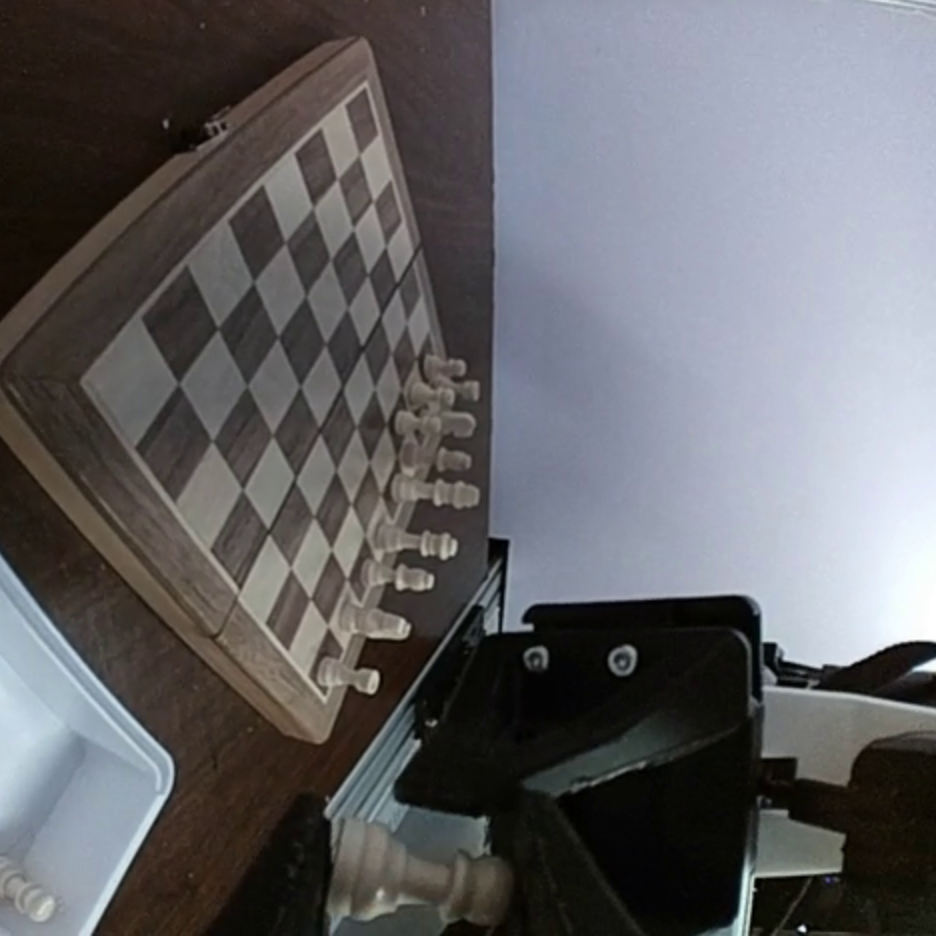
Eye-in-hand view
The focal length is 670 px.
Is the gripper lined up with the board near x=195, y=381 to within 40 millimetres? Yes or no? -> no
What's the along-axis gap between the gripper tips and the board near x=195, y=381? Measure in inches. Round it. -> 6 inches
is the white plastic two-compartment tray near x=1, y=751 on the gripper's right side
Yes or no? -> no
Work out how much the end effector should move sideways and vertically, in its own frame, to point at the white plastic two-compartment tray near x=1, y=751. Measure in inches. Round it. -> 5 inches left; 3 inches down
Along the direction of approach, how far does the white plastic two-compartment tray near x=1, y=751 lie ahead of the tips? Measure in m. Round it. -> 0.06 metres
